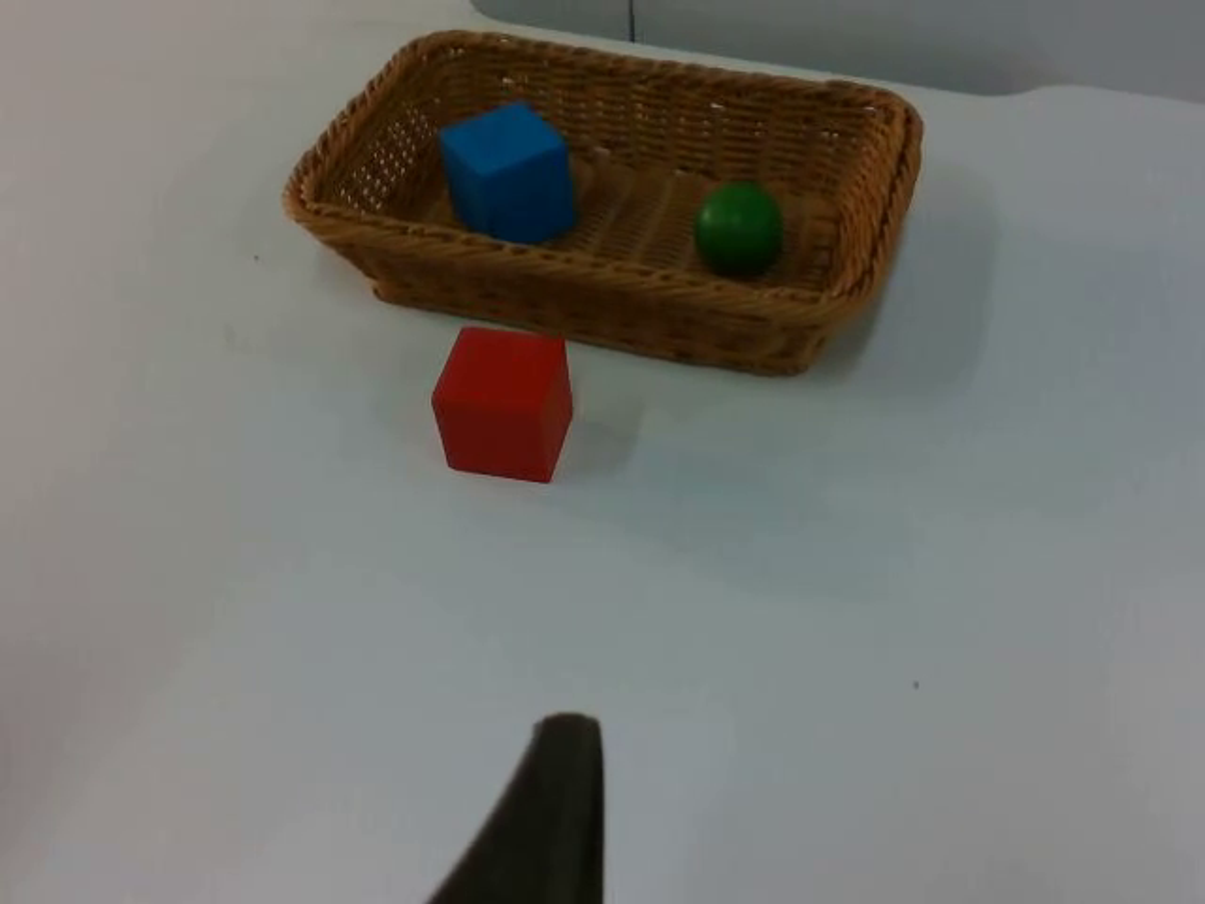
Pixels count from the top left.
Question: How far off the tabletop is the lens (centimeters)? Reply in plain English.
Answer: The camera is at 39 centimeters.

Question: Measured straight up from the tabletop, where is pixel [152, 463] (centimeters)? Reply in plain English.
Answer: Its height is 0 centimeters.

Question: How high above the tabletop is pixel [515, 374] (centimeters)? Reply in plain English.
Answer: Its height is 5 centimeters.

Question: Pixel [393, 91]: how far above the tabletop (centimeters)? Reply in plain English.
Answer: Its height is 6 centimeters.

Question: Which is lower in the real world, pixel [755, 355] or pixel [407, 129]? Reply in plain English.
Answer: It's pixel [755, 355].

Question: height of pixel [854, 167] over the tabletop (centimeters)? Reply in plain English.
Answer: It's 3 centimeters up.

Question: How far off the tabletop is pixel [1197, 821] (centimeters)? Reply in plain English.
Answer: It's 0 centimeters up.

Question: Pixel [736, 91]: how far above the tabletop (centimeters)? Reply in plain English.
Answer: Its height is 6 centimeters.

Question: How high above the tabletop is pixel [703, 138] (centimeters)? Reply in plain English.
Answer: Its height is 3 centimeters.

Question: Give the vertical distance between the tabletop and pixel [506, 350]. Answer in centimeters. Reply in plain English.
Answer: Its height is 5 centimeters.

